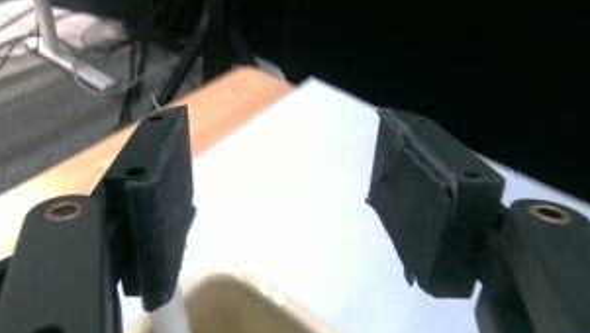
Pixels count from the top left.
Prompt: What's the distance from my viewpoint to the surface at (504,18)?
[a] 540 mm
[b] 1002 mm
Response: b

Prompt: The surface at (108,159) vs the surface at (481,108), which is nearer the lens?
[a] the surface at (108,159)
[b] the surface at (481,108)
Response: a

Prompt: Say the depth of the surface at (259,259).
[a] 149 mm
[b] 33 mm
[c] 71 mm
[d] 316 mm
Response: d

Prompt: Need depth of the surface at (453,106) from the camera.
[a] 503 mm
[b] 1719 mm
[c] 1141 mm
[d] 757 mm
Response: c

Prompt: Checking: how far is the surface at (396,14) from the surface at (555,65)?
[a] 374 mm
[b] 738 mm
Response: a

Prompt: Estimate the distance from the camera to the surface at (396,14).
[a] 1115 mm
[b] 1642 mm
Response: a

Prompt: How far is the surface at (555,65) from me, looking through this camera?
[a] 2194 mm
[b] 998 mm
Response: b

